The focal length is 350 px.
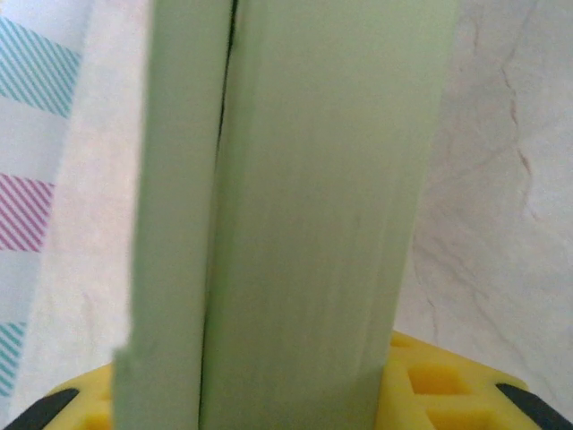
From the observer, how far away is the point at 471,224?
6.12 inches

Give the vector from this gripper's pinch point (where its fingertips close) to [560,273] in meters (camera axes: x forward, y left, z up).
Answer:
(0.042, -0.107, 0.013)

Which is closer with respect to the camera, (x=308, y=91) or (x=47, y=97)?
(x=308, y=91)

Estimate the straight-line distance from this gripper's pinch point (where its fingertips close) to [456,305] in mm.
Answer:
98

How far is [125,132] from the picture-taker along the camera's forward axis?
1.120 ft

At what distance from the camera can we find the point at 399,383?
0.208 ft

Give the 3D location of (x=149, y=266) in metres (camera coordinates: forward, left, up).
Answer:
(0.048, 0.018, -0.007)

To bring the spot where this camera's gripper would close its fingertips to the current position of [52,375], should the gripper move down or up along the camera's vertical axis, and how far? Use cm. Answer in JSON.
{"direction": "down", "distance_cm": 12.7}

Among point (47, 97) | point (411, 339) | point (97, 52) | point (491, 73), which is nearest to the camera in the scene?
point (411, 339)

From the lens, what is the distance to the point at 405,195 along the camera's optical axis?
6.1cm

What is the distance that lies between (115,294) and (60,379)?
0.399ft

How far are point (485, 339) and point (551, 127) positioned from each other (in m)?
0.092

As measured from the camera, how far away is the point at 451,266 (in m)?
0.157

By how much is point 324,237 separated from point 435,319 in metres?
0.125

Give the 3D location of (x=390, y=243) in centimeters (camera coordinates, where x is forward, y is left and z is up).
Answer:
(6.2, -1.9, -0.5)

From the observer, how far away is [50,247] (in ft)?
1.312

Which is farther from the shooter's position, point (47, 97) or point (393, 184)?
point (47, 97)

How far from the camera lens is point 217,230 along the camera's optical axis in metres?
0.056

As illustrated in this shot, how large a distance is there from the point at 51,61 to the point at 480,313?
1.723ft

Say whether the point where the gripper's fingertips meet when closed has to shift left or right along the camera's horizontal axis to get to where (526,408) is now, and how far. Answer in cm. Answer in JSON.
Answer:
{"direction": "right", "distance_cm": 3.8}

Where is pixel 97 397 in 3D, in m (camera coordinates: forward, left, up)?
(0.060, 0.032, -0.031)

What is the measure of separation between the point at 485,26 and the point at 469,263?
0.112 metres

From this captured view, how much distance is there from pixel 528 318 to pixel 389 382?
10.9 cm

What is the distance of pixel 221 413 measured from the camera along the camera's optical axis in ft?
0.199

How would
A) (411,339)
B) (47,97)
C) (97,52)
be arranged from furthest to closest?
(47,97)
(97,52)
(411,339)

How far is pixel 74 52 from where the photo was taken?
455mm

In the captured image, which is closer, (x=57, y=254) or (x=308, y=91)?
(x=308, y=91)
